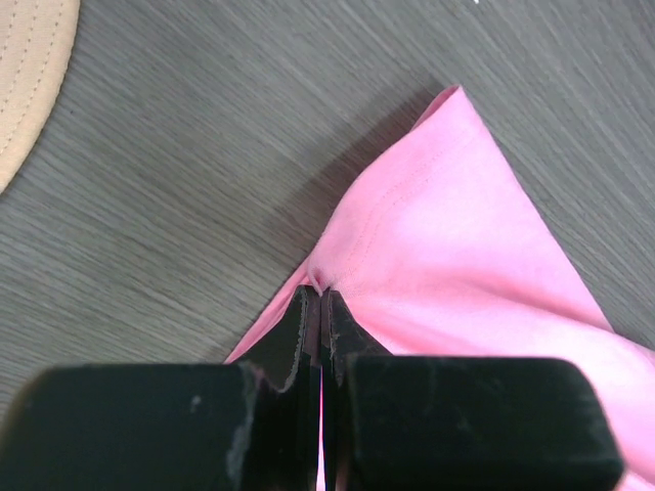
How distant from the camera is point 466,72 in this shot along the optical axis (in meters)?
0.195

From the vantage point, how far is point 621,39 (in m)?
0.220

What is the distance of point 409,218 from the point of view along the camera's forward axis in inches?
7.49

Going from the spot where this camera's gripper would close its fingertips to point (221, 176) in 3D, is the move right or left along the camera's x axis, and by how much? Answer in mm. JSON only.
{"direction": "left", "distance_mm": 42}

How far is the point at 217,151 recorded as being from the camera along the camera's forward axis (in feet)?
0.552

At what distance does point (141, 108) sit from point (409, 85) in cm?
11.8

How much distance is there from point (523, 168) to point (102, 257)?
0.212m

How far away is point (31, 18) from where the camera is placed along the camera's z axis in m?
0.135

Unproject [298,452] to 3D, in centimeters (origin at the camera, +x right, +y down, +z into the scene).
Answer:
(-0.5, 3.3, 6.4)

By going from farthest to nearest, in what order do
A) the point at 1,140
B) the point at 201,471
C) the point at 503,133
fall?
the point at 503,133, the point at 1,140, the point at 201,471

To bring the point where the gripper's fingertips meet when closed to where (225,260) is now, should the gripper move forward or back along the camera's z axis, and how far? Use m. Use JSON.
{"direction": "forward", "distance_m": 0.030}

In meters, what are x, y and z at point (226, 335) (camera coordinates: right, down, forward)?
(-0.047, 0.041, 0.187)

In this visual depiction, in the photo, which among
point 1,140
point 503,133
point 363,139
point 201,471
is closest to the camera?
point 201,471

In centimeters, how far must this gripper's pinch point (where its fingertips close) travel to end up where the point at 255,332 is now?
5.7

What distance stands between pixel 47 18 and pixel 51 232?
76 millimetres

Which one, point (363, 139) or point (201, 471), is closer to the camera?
point (201, 471)

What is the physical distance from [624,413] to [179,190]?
326mm

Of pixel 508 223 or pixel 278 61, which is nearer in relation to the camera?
pixel 278 61

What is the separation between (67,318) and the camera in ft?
0.540

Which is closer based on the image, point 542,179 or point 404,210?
point 404,210

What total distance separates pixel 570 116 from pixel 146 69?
0.705ft

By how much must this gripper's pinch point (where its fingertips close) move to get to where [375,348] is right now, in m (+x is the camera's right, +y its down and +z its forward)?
(0.014, 0.004, -0.061)

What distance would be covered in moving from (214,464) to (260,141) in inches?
6.19

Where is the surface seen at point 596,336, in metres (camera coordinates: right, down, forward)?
(0.167, 0.055, 0.248)

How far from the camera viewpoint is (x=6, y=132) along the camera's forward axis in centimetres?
14.1

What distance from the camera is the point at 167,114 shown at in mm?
159

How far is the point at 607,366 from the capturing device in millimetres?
261
